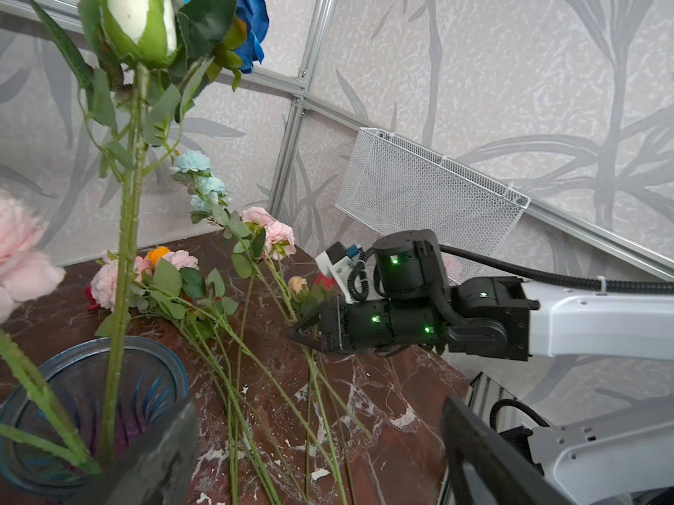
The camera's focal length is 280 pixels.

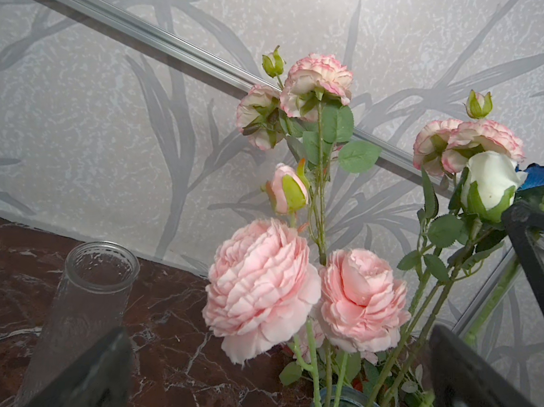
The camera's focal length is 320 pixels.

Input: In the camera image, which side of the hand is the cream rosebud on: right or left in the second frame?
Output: right
